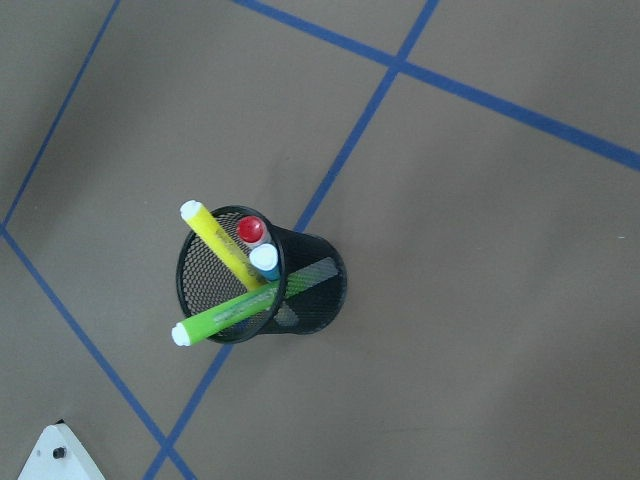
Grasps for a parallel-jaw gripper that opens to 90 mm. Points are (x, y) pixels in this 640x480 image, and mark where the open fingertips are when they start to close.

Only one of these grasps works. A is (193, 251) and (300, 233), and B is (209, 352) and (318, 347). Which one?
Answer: A

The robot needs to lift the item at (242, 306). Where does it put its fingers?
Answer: [[193, 305], [292, 225]]

